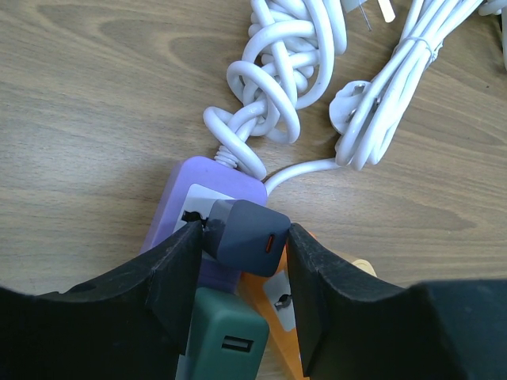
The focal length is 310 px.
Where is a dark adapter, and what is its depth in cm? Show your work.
Pixel: (245, 233)
Endpoints: (234, 267), (255, 203)
Span in the image = √((255 - 234)² + (267 - 203)²) = 67 px
Actual span ≈ 2.8 cm
Distance from the camera = focal length · actual span / span in the image = 310 · 2.8 / 67 = 13.0 cm
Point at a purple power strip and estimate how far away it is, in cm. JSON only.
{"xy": [203, 172], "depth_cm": 15.5}
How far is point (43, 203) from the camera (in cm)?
15.6
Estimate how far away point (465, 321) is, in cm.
3.1
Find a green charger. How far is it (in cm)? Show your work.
Pixel: (227, 340)
Endpoints: (190, 332), (265, 344)
Span in the image = √((265 - 190)² + (344 - 332)²) = 76 px
Actual span ≈ 2.9 cm
Distance from the camera = focal length · actual span / span in the image = 310 · 2.9 / 76 = 11.8 cm
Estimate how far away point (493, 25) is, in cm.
28.1
